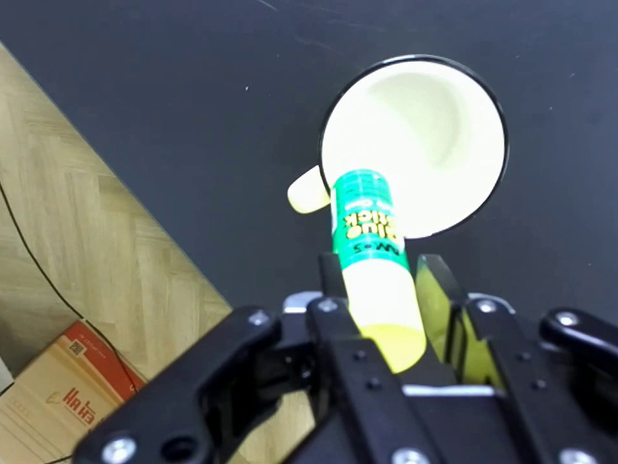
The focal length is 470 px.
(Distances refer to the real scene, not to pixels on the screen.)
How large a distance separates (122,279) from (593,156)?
3.948 feet

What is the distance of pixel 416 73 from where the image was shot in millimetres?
225

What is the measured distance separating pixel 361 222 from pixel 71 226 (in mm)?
1236

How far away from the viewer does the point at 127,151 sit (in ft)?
1.16

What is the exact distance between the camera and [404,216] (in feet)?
0.83

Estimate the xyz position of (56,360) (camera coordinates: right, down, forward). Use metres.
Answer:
(-0.656, 0.333, 1.208)

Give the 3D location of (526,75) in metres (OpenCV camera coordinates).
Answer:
(0.136, -0.097, 0.299)

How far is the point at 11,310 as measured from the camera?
1379 millimetres

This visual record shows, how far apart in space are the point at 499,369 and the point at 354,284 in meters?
0.07

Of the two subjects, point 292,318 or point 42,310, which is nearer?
point 292,318

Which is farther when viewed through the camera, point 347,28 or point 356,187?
point 347,28

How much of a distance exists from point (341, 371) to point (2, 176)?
1383 mm

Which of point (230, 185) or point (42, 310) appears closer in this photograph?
point (230, 185)

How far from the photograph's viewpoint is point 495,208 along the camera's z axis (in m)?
0.33

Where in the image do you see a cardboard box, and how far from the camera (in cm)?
[26,388], 110.7 cm

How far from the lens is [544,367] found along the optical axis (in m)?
0.10

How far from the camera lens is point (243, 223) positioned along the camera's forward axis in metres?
0.36

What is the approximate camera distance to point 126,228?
121.4 centimetres

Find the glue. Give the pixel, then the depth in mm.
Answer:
[371,241], 177 mm
